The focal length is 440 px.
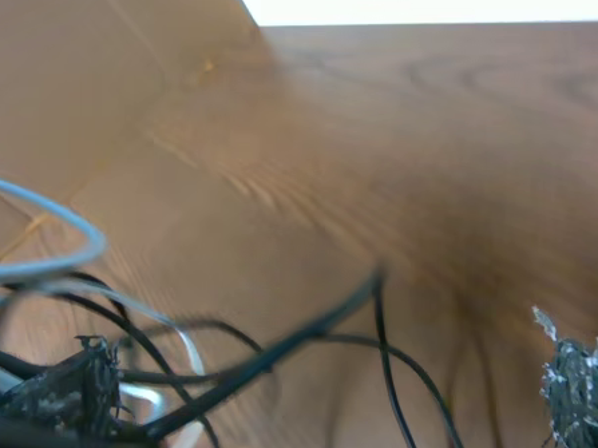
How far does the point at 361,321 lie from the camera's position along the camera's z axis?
13.80 inches

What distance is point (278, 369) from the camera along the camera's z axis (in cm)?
36.3

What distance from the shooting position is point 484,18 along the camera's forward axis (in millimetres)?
530

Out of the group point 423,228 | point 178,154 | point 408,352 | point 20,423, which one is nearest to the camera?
point 20,423

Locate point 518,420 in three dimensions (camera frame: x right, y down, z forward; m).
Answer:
(0.132, 0.118, 0.251)

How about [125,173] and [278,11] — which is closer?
[125,173]

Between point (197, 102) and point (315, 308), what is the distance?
1.922ft

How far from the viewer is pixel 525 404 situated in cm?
25.5

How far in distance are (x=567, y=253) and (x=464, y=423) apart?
140 millimetres

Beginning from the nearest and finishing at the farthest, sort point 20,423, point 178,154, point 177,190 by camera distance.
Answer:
1. point 20,423
2. point 177,190
3. point 178,154

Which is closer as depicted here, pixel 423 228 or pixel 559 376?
pixel 559 376

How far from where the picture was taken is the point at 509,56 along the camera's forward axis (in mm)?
465

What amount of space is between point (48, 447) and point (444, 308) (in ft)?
0.953

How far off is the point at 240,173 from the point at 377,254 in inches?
10.77

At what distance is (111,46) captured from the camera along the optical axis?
0.821 m

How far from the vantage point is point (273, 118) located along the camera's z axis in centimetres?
64.5

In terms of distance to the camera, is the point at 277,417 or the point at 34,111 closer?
the point at 277,417

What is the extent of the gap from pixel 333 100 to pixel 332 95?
1.7 centimetres

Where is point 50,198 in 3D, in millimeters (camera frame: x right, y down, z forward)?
(-471, -48, 844)

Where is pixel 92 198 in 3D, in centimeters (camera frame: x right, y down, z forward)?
(-36.6, -4.5, 79.1)

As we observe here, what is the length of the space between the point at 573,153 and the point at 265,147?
376mm

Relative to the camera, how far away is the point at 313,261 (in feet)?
1.379

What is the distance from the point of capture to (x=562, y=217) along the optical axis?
31.7 cm
